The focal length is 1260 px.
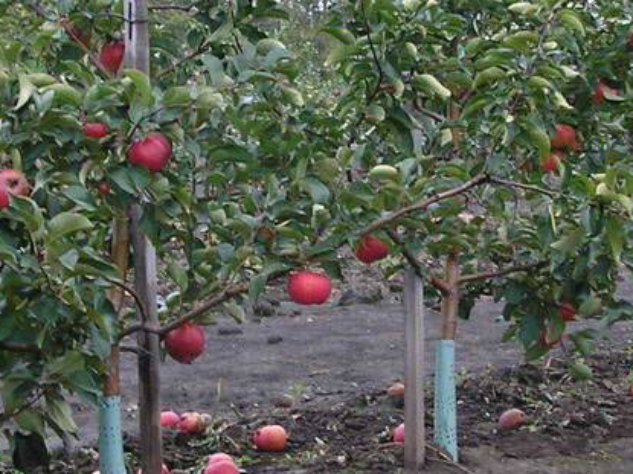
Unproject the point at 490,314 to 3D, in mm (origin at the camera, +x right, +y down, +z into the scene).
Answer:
(1183, 529, 8721)

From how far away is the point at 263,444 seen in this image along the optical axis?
5168mm

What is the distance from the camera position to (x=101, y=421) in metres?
3.73

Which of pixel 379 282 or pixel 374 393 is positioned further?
pixel 379 282

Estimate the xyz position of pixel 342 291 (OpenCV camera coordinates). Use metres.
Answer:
(0.19, 0.40, 9.37)

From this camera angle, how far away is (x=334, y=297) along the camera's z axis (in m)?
9.43

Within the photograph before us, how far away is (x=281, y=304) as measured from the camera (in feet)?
30.4

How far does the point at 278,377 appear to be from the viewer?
6825 mm

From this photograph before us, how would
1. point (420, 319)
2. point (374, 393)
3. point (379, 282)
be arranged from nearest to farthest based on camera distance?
point (420, 319), point (374, 393), point (379, 282)

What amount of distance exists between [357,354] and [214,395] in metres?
1.27

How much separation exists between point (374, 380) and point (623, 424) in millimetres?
1596

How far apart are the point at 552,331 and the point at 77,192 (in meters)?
1.77

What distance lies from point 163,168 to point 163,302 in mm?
790

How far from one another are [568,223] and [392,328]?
4.46 m

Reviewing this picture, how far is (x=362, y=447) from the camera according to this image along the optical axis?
519 centimetres

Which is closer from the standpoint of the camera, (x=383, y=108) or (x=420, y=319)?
(x=383, y=108)

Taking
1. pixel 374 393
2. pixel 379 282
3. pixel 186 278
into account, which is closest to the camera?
pixel 186 278

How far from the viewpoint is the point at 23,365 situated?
312 cm

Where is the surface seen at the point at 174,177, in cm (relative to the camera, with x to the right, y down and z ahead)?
(-38, -16, 332)

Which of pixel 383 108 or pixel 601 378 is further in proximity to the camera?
pixel 601 378

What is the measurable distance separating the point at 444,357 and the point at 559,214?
1.26 m

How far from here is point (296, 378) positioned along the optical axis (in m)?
6.79

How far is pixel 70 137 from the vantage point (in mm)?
2941
